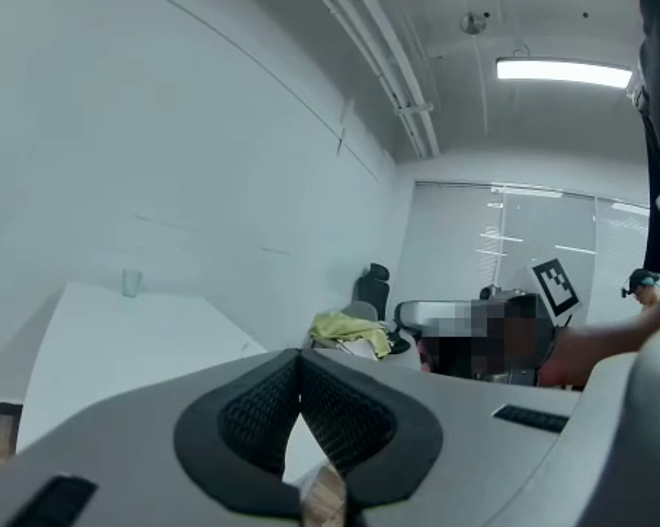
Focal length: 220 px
Length of the straight line joining the spot at pixel <258, 259> and the spot at pixel <311, 169>, in centimetres? No need to be exact.

~76 cm

Length of the straight line joining the spot at pixel <445, 118> and the spot at pixel <381, 309>, in centimetres? No need to be exact.

~262 cm

Length of the straight line joining the spot at pixel <324, 314> and the spot at pixel <410, 209>, in centimetres? No need to be exact.

~167 cm

Which sits further from the lens, the spot at pixel <324, 314> or the spot at pixel <423, 138>?

the spot at pixel <423, 138>

Let me know the depth of the spot at pixel <311, 169>. Measure in centimetres. No need to be exact.

~148 cm

For this photo, is the spot at pixel <445, 118> or the spot at pixel <258, 259> closer to the camera?

the spot at pixel <258, 259>

Need depth of the spot at pixel <410, 209> from the camera. Measure in centimetres. No need to be exact.

~262 cm

Report the depth value at the spot at pixel <381, 309>. Measure in centimetres. No need to be exact.

~246 cm

